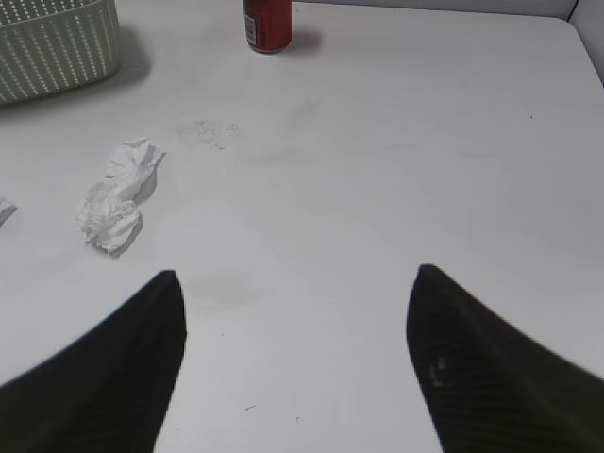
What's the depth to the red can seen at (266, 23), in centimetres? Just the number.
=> 53.1
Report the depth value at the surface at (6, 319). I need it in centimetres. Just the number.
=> 34.2
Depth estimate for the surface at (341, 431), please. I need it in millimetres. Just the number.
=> 294
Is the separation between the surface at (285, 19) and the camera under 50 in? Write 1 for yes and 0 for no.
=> 1
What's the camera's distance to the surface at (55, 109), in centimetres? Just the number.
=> 49.4
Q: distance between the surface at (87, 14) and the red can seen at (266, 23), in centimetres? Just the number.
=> 18.7
